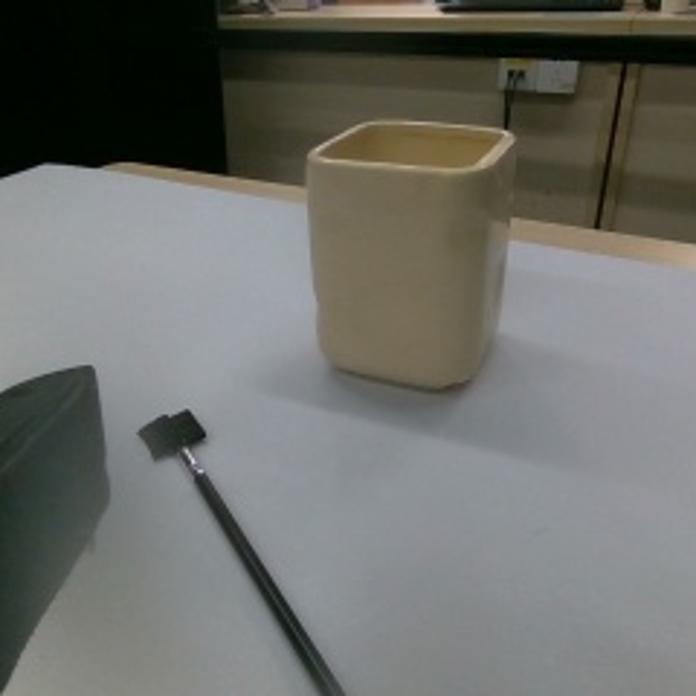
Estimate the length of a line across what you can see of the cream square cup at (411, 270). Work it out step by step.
True span ≈ 13.3 cm
Edge pixels: (411, 123), (411, 384)
Span in pixels = 384 − 123 = 261 px
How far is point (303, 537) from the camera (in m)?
0.231
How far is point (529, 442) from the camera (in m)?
0.272
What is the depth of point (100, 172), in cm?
66.5
